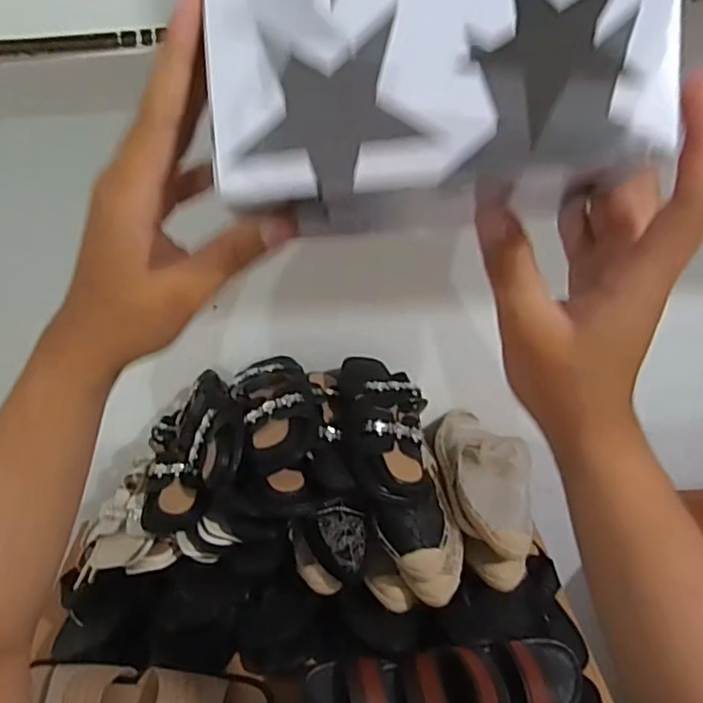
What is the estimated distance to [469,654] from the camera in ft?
2.21

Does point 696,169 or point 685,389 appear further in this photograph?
point 685,389

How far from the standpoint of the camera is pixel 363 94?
20.5 cm

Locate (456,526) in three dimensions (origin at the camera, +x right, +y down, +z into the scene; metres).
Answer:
(0.135, 0.234, 0.788)

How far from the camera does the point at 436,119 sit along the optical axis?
0.20 meters

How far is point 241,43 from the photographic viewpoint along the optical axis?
8.00 inches

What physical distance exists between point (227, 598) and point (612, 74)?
2.509 ft

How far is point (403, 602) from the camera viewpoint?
725mm

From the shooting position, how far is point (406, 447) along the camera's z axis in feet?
2.48

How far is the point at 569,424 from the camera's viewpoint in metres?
0.28

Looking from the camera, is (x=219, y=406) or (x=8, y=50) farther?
(x=219, y=406)

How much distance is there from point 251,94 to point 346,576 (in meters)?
0.62

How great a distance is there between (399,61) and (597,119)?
6.4 cm

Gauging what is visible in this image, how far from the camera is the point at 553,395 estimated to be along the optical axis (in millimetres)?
270

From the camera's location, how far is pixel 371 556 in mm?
741

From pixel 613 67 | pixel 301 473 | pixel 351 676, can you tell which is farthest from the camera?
pixel 301 473

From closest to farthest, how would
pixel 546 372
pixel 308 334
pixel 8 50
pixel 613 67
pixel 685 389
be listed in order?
pixel 613 67 → pixel 546 372 → pixel 8 50 → pixel 308 334 → pixel 685 389

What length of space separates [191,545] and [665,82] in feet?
2.46

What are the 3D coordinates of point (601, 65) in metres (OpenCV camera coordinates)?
(0.074, -0.085, 0.204)

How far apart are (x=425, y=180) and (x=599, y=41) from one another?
0.06 m

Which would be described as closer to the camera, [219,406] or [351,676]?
[351,676]

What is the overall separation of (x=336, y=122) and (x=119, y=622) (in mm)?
765

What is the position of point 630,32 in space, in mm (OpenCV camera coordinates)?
(82, -94, 205)
